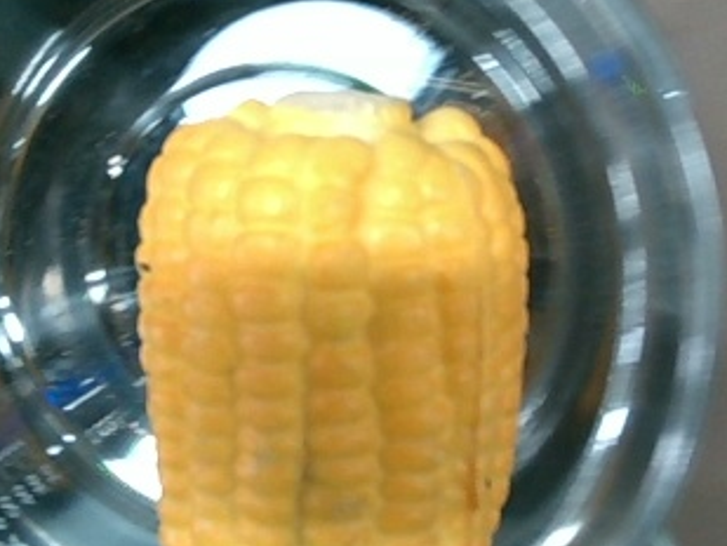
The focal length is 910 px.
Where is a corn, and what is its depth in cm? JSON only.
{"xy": [330, 255], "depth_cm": 9.7}
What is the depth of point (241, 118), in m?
0.110
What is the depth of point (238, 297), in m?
0.097
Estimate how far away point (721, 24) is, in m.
0.336
